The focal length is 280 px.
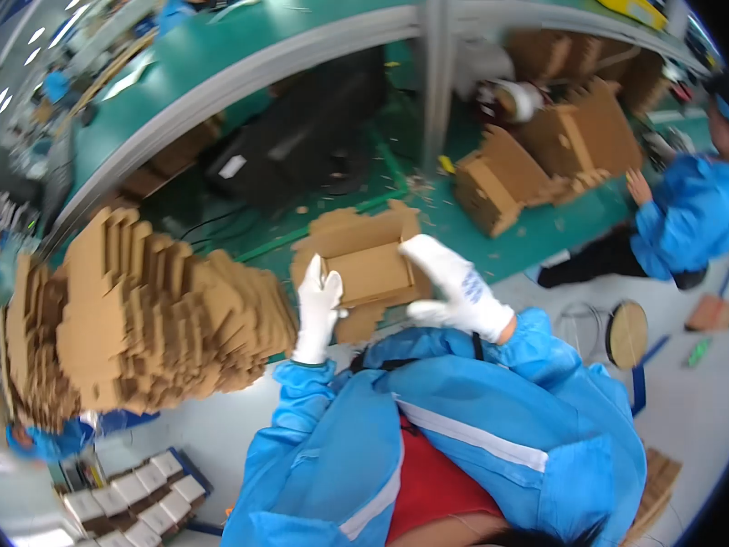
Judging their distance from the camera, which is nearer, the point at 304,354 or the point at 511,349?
the point at 511,349

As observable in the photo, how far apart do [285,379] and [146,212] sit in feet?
3.46

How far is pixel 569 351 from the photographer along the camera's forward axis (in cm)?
32.9

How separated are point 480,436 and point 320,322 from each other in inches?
10.67

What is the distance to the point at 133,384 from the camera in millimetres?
257

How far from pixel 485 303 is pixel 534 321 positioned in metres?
0.09

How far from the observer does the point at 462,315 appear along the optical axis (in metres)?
0.35

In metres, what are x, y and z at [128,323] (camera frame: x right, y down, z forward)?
(-0.265, 0.060, 0.232)

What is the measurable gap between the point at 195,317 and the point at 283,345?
206 millimetres

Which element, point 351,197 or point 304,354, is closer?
point 304,354

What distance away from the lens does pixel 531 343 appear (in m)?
0.33

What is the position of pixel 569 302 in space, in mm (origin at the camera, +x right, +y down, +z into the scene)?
(1152, 168, 1264)

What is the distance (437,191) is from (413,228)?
0.15m

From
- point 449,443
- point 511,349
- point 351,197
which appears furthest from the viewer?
point 351,197

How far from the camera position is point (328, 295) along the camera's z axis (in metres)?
0.41

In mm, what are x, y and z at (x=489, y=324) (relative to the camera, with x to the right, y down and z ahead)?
(167, 68, 343)

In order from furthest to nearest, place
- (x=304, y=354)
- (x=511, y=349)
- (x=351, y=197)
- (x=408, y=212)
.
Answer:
(x=351, y=197) > (x=408, y=212) > (x=304, y=354) > (x=511, y=349)

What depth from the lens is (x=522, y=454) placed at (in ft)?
0.52

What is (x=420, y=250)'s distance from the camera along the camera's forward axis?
1.244ft

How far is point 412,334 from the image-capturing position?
1.662 ft

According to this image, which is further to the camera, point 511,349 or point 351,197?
point 351,197

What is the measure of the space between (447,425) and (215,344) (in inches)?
15.87

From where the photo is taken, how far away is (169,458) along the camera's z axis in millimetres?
1200
